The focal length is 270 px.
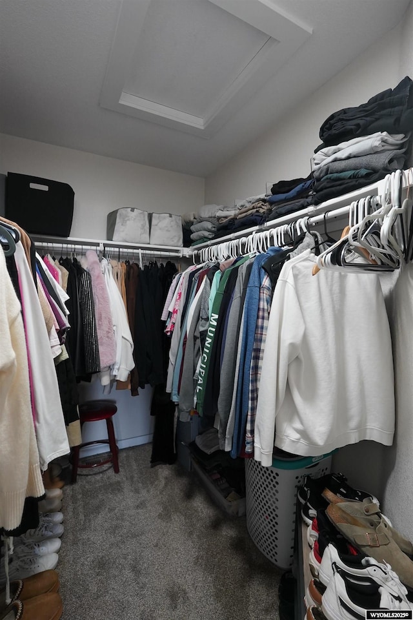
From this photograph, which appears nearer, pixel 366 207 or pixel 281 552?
pixel 366 207

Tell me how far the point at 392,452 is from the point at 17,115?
280 centimetres

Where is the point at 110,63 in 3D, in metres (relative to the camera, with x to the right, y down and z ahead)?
(-0.48, -1.24, 1.36)

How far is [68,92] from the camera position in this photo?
1.61m

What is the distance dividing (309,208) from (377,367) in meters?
0.72

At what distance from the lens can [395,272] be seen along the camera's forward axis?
106 cm

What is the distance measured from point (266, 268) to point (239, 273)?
0.16 metres

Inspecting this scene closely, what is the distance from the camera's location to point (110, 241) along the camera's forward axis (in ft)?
6.97

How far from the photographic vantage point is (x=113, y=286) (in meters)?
1.91

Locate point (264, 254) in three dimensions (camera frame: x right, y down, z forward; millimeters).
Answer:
(259, -244, 1203)

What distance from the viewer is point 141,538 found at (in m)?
1.56

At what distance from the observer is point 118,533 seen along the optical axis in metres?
1.60

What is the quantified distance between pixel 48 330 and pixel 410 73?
1.71 metres

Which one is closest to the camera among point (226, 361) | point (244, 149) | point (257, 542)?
point (226, 361)

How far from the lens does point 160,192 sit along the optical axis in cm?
260

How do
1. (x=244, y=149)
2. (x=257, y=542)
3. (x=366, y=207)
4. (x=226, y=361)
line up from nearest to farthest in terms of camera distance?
(x=366, y=207) < (x=226, y=361) < (x=257, y=542) < (x=244, y=149)

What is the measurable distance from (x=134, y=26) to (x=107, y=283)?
134 cm

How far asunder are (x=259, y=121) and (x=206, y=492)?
260 cm

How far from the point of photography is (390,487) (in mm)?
1060

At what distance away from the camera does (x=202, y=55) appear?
4.55ft

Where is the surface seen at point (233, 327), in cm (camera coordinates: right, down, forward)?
(12, 7, 118)

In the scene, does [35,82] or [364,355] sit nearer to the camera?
[364,355]

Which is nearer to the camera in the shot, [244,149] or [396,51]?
[396,51]
